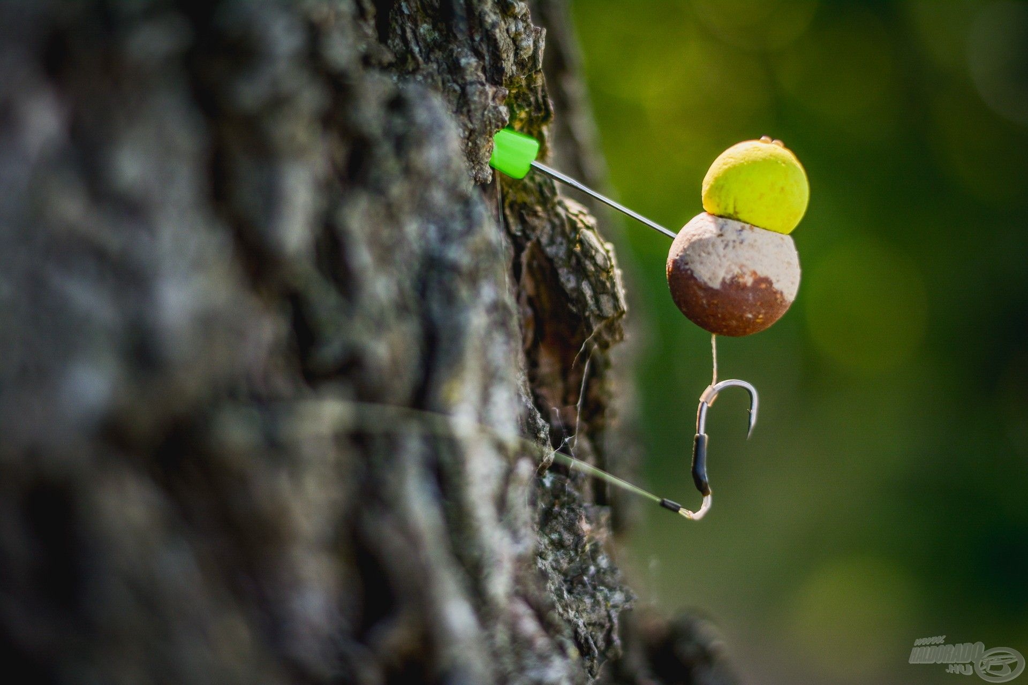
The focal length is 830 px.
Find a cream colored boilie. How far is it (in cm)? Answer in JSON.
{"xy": [732, 274], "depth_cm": 10.9}
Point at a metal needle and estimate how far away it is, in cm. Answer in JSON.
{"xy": [601, 197], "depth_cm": 11.6}
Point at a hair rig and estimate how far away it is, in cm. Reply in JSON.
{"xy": [711, 261], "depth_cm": 11.0}
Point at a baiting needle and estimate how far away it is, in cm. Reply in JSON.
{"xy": [524, 159], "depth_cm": 10.8}
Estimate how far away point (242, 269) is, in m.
0.077
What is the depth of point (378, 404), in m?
0.082
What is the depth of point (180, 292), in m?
0.073
